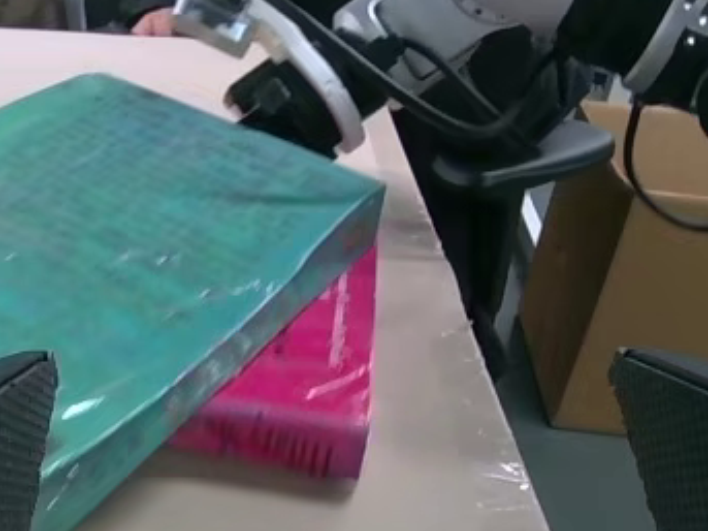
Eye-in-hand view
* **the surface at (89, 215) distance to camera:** 29 cm.
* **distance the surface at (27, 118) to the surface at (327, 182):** 14 cm.
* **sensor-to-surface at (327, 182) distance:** 33 cm.
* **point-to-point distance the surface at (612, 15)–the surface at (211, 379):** 24 cm.
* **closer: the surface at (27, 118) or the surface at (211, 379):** The surface at (211, 379).
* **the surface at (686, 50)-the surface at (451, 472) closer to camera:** The surface at (451, 472).
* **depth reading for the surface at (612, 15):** 37 cm.
